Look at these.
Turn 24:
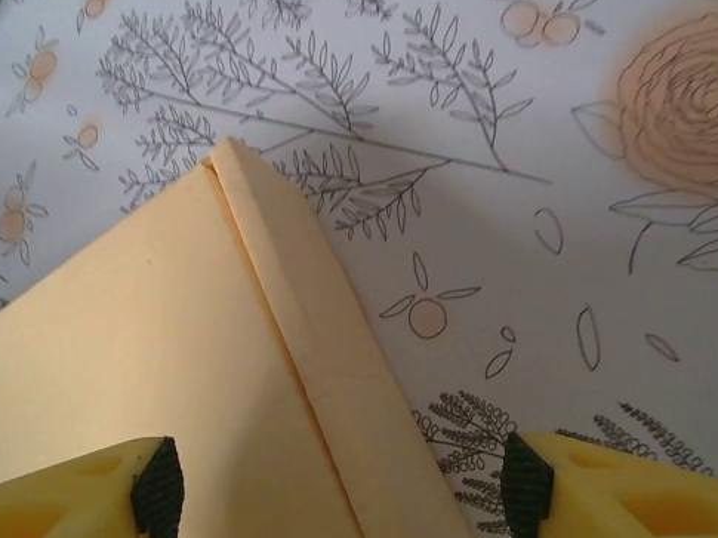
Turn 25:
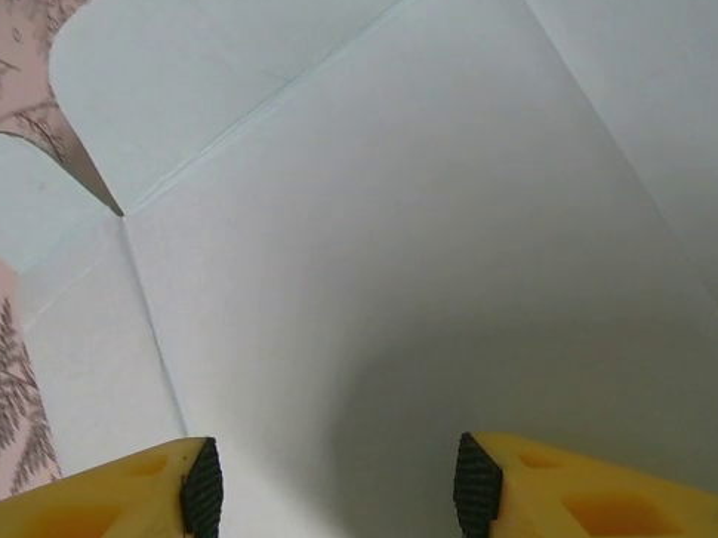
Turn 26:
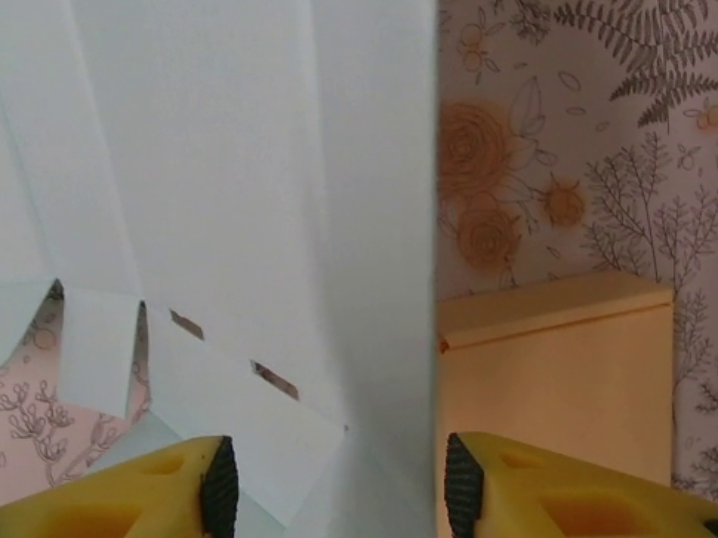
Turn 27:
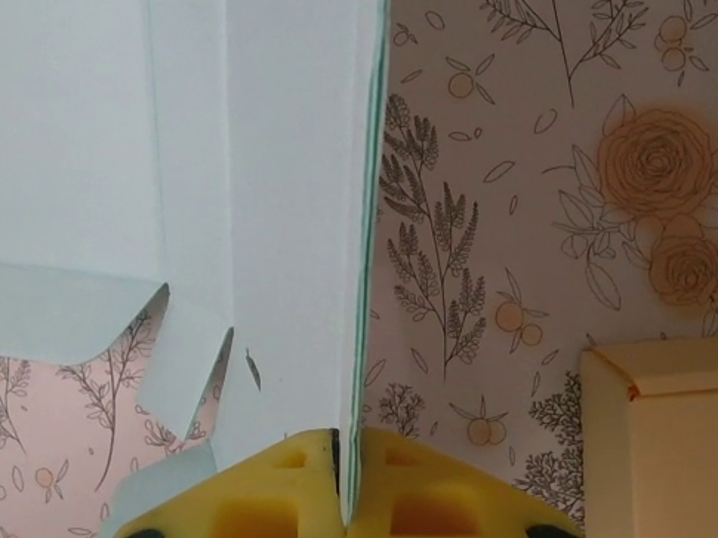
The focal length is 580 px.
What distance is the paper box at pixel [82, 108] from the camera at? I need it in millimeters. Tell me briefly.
It's roughly 205 millimeters from the lens.

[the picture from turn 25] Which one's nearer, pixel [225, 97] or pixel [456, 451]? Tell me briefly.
Pixel [456, 451], it seems.

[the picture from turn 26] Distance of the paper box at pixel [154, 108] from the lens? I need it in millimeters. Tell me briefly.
It's about 153 millimeters away.

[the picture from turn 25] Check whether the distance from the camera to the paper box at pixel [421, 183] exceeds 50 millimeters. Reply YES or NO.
YES.

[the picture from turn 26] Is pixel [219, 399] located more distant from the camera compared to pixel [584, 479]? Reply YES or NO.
YES.

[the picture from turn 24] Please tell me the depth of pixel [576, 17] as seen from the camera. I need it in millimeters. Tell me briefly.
It's about 137 millimeters away.

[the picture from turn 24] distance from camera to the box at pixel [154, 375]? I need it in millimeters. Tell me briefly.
Estimated at 111 millimeters.

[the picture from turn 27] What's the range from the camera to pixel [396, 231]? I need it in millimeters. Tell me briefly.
The camera is 224 millimeters from pixel [396, 231].

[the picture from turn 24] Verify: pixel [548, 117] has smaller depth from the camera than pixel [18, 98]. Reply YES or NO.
YES.

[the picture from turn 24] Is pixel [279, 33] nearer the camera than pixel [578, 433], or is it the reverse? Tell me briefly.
It's pixel [578, 433].

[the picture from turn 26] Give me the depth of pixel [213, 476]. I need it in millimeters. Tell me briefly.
It's 79 millimeters away.

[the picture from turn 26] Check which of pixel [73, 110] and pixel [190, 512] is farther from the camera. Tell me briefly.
Probably pixel [73, 110].

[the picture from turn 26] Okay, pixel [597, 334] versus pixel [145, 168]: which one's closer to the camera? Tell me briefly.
Going with pixel [145, 168].

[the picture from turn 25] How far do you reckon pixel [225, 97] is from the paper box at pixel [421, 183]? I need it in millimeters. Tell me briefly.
That's roughly 50 millimeters.

